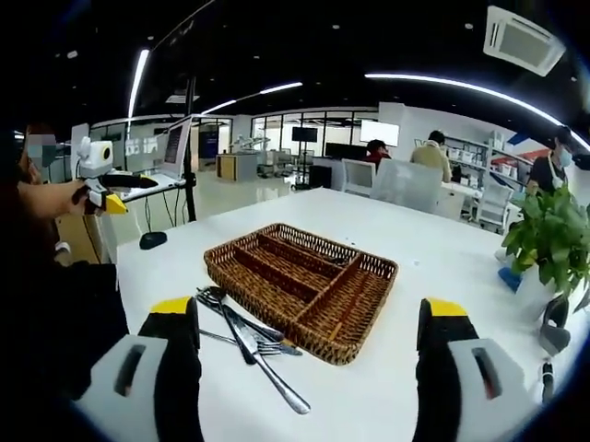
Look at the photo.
What's the z-distance of the surface at (327, 378) from the camera? 192 mm
What's the z-distance of the surface at (298, 296) from the camera? 342 mm
What's the z-distance of the surface at (261, 157) from the camera? 5574 mm
